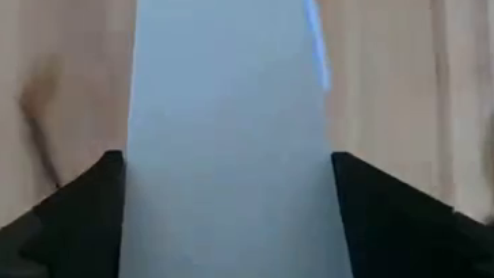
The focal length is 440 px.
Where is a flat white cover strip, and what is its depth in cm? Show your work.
Pixel: (227, 130)
Edges: (128, 145), (327, 145)
Span in pixels = 327 - 128 = 199 px
Real span: about 4.5 cm
Distance = focal length * real span / span in pixels = 440 * 4.5 / 199 = 9.9 cm
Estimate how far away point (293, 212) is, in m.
0.090
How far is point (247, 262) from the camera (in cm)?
8.4
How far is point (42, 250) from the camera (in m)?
0.062
